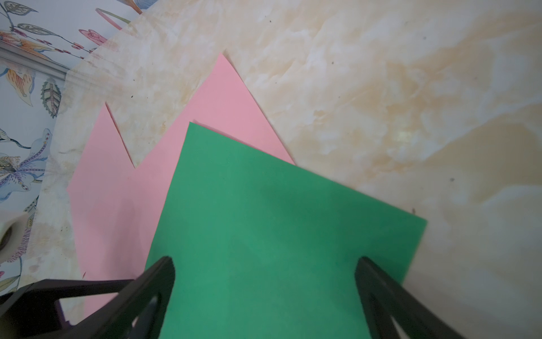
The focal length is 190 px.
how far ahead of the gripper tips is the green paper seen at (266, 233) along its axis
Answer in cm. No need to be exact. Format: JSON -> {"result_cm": 3}
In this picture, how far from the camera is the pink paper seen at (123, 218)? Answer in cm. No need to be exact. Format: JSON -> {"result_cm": 23}
